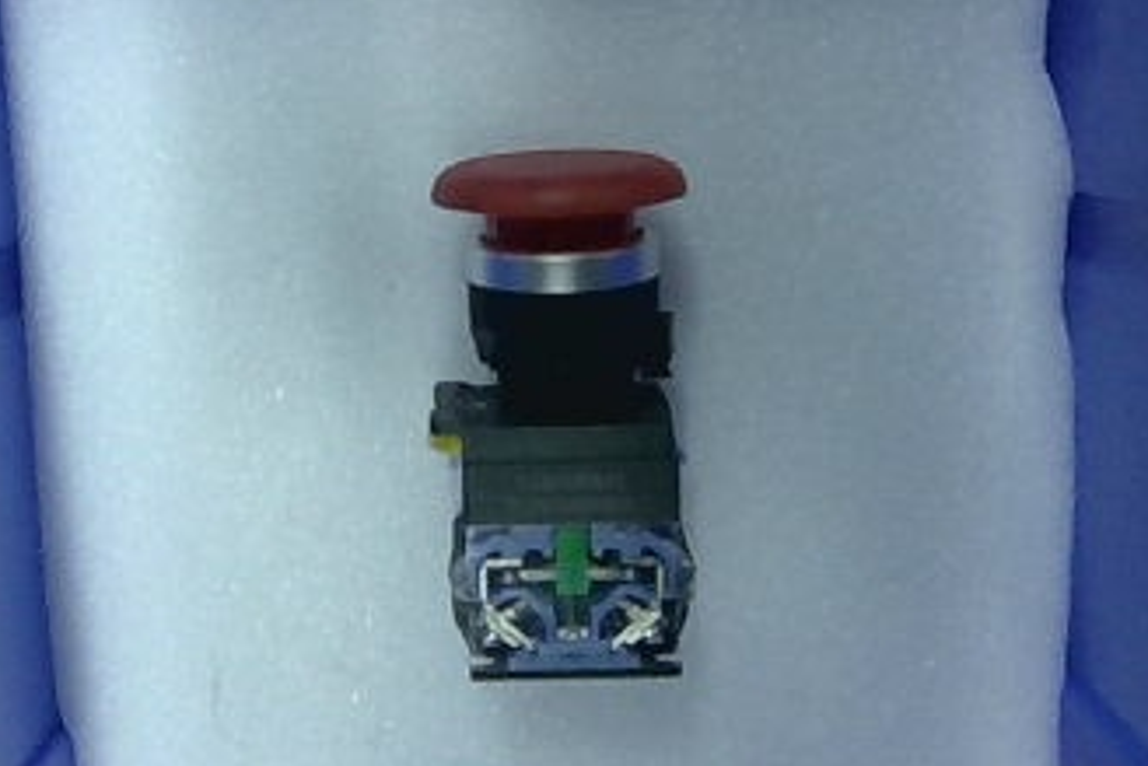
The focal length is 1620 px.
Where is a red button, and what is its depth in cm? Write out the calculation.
Pixel: (568, 197)
Opposite edges: (435, 201), (666, 201)
Size in the image = 666 - 435 = 231 px
Physical size: about 3.3 cm
Depth = focal length * physical size / size in the image = 1620 * 3.3 / 231 = 23.1 cm
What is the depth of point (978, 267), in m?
0.26
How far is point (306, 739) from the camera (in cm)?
27.7
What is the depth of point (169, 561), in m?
0.27
